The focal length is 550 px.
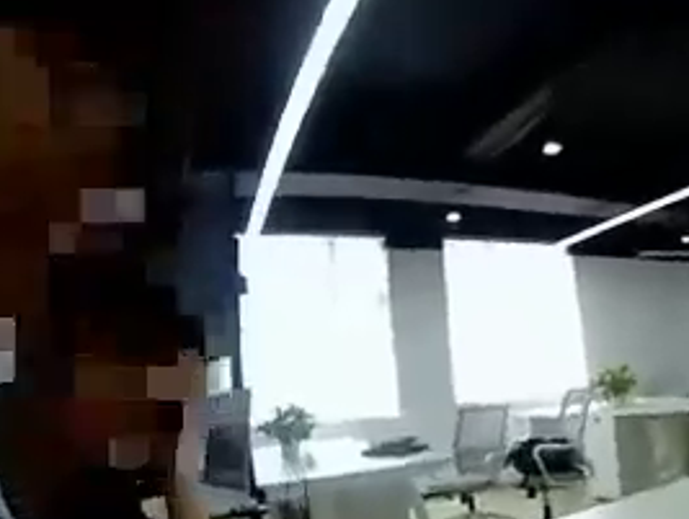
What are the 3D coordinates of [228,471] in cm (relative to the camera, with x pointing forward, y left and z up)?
(122.8, 30.9, -47.8)

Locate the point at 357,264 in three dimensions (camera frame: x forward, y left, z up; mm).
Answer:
(5359, -127, -50)

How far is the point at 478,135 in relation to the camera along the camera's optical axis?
410.6 centimetres

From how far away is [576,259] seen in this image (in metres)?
5.702

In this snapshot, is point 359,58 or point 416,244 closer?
point 359,58

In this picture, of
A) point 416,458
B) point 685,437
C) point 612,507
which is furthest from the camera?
point 685,437

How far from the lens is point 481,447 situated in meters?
3.551

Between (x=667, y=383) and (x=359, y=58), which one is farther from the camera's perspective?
(x=667, y=383)

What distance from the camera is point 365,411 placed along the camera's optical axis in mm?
4859

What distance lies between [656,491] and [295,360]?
3.983 meters

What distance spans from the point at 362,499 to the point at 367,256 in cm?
290.7

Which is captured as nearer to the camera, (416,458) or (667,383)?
(416,458)

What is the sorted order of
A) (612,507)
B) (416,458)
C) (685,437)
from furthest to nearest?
(685,437) → (416,458) → (612,507)

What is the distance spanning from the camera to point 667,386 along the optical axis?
5.033 m

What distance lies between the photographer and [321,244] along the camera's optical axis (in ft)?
17.460

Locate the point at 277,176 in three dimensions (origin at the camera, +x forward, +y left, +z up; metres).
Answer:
(4.096, 0.533, 0.618)

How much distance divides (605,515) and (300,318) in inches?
163.18

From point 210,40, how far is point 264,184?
1.429 m

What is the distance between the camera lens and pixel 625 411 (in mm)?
3493

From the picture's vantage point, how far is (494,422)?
3665 millimetres

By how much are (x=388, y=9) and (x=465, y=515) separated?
321.0 cm

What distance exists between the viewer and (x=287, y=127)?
11.253 feet

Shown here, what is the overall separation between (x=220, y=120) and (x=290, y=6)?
3.950 ft
